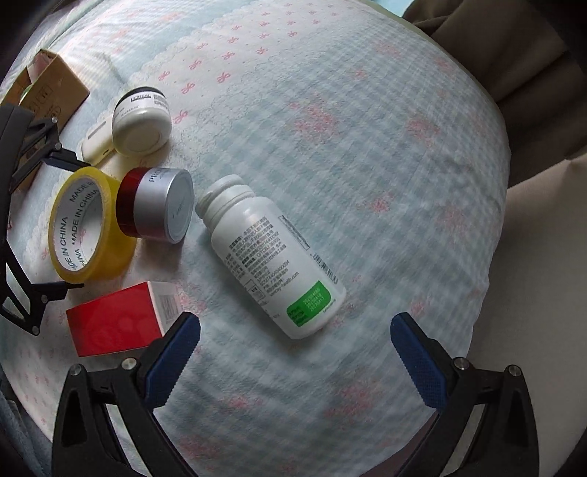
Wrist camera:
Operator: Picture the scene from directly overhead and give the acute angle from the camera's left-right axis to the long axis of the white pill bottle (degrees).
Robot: 49°.
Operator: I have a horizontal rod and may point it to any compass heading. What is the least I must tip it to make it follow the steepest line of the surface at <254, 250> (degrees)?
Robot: 11°.
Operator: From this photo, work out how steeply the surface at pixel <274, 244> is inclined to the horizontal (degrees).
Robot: 12°.
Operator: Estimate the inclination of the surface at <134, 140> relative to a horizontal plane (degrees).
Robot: 88°.
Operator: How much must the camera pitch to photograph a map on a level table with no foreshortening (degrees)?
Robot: 10°.
